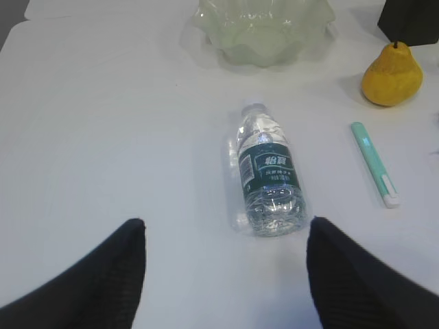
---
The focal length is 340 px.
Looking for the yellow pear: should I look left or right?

right

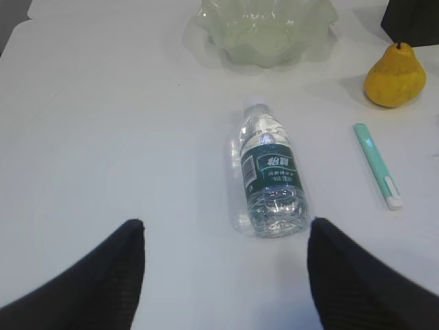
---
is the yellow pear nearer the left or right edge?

right

